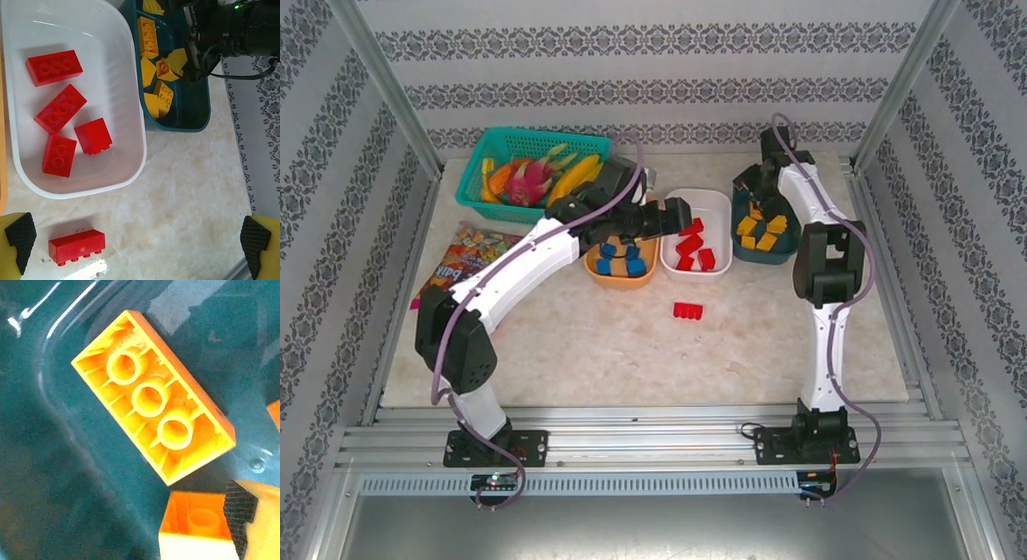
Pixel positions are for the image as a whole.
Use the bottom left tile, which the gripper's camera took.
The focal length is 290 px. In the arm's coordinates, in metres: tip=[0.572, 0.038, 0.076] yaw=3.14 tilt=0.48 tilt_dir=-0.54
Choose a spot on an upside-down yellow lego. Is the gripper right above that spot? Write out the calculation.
Upside-down yellow lego: at (153, 397)
Where the gripper would land: (140, 456)
Gap right in the picture: about 0.003 m
Gap up in the picture: about 0.023 m
Picture right, in the arm's axes = (cos(yaw), sin(yaw)) = (cos(3.14), sin(3.14)) = (-1.000, 0.002)
Picture up, in the arm's axes = (-sin(yaw), cos(yaw)) = (-0.002, -1.000)
Move = gap right * picture right + gap up * picture up = 0.003 * (-1.000, 0.002) + 0.023 * (-0.002, -1.000) = (-0.003, -0.023) m
New position = tip + move = (0.572, 0.038) + (-0.003, -0.023) = (0.569, 0.015) m
Distance to move = sqrt((-0.003)^2 + (-0.023)^2) = 0.023 m
Lined up (within 0.02 m)? 0.023 >= 0.02, so no
